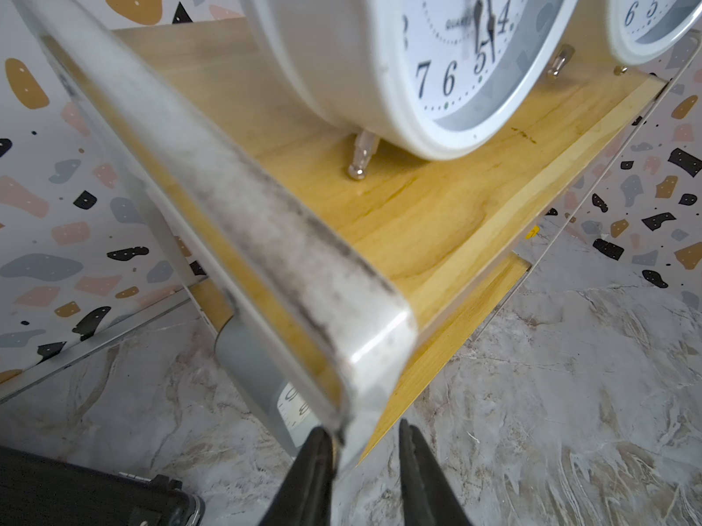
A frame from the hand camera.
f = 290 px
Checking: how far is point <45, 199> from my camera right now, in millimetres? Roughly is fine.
roughly 315mm
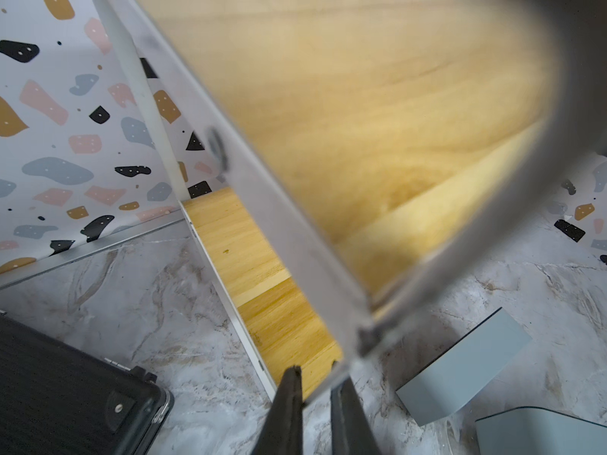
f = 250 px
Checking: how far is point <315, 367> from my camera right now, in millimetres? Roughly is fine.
roughly 176mm
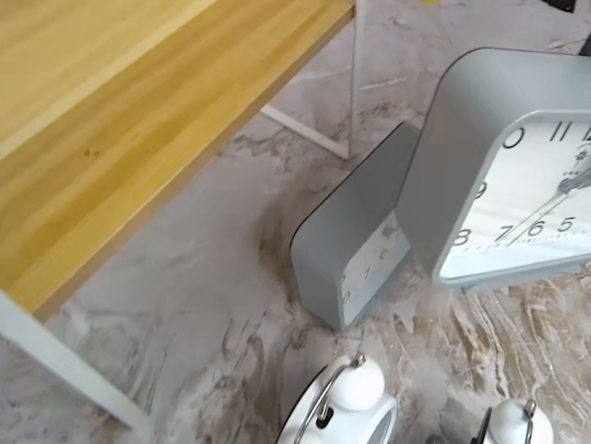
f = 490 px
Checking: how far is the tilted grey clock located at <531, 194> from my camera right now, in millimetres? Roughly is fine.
roughly 218mm
